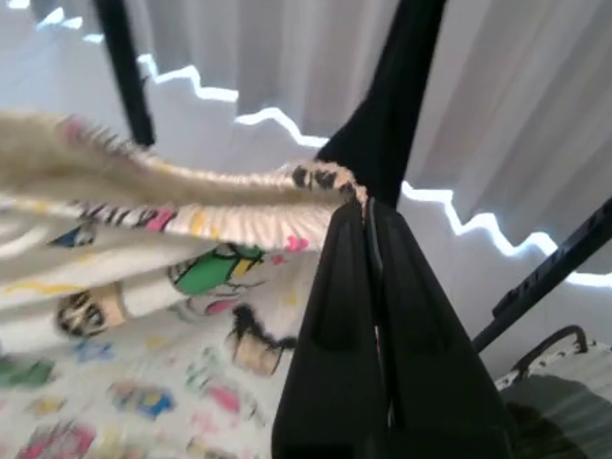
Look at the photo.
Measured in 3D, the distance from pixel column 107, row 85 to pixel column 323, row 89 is 78 cm.
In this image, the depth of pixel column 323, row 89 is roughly 135 cm.
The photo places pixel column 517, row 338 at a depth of 120 cm.
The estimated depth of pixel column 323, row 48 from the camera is 124 cm.
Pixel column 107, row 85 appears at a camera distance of 156 cm.
